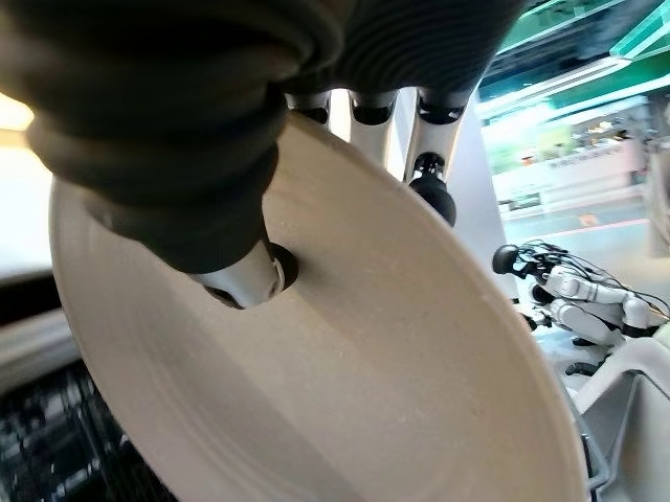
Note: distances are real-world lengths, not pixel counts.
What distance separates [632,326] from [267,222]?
4.312ft

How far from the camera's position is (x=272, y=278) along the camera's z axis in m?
0.097

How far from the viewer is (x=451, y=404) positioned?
109 millimetres

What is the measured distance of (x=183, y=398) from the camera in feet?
0.584

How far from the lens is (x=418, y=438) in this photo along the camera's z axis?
0.408 feet

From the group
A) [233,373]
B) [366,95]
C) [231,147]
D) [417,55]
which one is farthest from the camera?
[233,373]

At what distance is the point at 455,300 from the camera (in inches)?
3.10

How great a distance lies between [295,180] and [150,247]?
4.1 centimetres

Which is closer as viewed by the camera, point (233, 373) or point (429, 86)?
point (429, 86)

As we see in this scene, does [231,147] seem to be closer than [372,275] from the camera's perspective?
Yes

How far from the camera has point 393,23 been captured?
65mm

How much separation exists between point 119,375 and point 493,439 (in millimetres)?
175

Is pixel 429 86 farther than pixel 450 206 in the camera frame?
No

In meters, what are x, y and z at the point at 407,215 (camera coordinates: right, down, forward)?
(0.019, -0.011, 0.069)

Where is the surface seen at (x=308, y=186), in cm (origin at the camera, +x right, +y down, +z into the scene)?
(-0.3, -2.1, 8.7)

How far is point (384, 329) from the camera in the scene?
11.4 centimetres

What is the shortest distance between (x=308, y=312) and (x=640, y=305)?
4.224 ft

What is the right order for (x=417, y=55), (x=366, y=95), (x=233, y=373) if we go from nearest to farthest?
(x=417, y=55)
(x=366, y=95)
(x=233, y=373)

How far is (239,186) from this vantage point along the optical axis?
60mm

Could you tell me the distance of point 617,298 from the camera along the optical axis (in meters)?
1.010

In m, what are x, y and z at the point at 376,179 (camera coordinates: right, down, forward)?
(0.012, -0.018, 0.068)

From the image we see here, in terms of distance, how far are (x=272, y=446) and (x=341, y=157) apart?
151 mm
